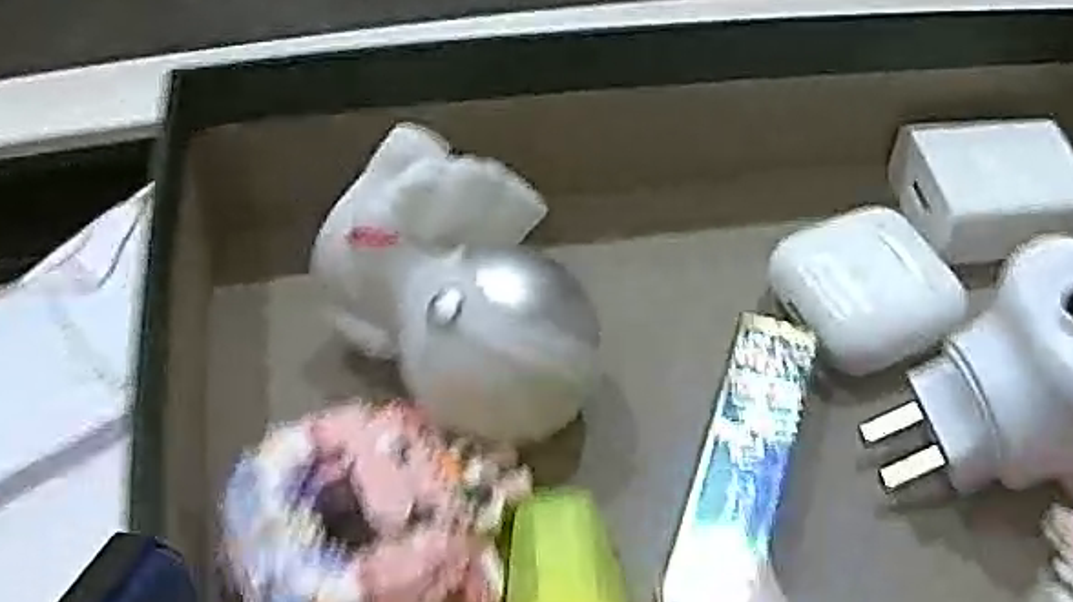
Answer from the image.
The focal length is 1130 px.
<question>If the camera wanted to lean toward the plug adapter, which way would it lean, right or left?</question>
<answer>right</answer>
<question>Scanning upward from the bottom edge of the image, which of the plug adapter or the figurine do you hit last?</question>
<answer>the figurine</answer>
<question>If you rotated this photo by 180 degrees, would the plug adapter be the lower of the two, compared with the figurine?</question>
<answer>no</answer>
